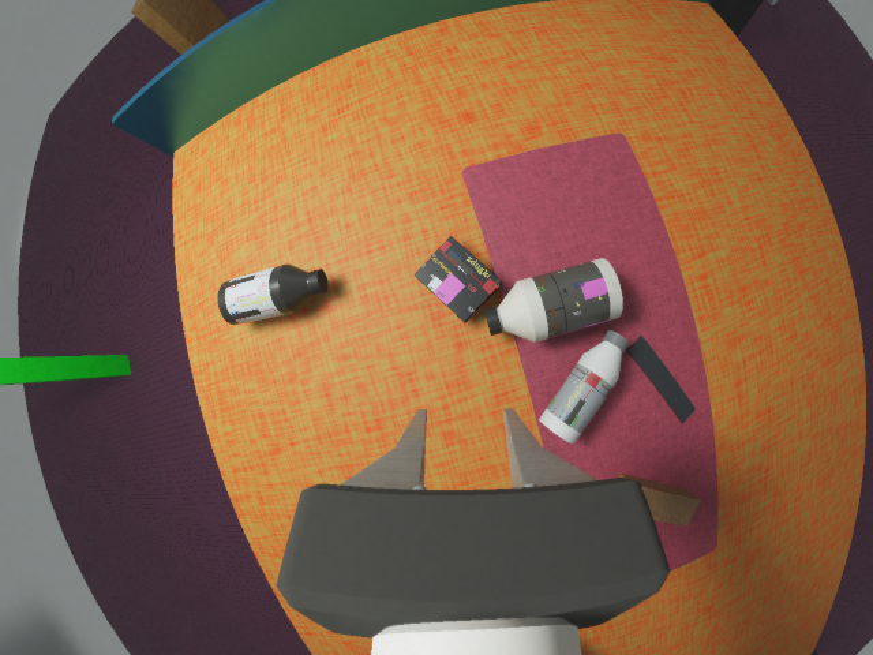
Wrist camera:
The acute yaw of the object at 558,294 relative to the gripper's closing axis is 15 degrees.
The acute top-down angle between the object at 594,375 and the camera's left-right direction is 56 degrees.
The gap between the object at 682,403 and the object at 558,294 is 50 millimetres.
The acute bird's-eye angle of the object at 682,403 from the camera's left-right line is 48 degrees.
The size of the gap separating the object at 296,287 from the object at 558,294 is 193 millimetres.
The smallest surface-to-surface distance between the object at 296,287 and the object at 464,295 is 112 millimetres.
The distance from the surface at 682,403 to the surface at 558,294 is 236 millimetres.
